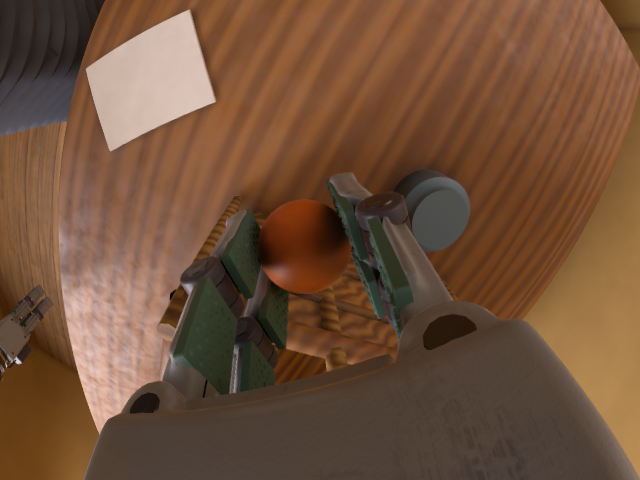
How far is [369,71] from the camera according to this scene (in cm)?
31.9

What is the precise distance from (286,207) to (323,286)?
36 mm

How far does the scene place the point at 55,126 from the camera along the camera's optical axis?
905 mm

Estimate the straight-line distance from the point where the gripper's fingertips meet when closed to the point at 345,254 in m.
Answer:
0.02

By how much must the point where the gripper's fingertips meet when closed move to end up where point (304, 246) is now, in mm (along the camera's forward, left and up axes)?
(-21, 0, 4)

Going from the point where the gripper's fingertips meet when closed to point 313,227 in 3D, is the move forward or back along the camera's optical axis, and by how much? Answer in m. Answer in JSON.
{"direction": "back", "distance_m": 0.019}

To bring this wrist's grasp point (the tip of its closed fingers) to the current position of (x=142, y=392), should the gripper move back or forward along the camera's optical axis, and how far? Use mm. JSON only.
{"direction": "back", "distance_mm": 83}

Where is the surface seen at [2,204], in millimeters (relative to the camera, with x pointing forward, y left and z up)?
(1004, 2014, 225)

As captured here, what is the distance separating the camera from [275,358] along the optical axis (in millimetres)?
110

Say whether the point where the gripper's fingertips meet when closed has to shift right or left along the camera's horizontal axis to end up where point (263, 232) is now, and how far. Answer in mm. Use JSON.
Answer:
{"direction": "left", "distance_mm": 18}

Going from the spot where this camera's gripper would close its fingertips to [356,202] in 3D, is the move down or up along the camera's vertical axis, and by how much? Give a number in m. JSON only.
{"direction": "up", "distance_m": 0.020}

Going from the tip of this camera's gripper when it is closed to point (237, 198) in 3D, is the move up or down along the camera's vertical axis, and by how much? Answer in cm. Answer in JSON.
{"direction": "up", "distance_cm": 6.1}

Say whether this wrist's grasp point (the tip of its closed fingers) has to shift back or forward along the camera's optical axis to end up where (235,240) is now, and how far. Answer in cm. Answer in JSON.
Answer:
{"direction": "back", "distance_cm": 2.4}

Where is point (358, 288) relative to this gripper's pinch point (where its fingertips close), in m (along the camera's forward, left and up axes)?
(0.195, -0.050, -0.049)

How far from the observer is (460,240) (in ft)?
1.44

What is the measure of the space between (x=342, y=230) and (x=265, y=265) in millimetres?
35

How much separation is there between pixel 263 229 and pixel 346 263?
38mm

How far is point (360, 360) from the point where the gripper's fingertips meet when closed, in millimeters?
125

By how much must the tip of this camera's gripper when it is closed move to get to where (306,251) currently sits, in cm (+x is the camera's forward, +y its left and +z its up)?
(-2.1, -0.1, 0.2)

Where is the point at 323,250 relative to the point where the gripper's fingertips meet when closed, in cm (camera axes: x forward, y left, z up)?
(-2.0, -0.7, 0.3)
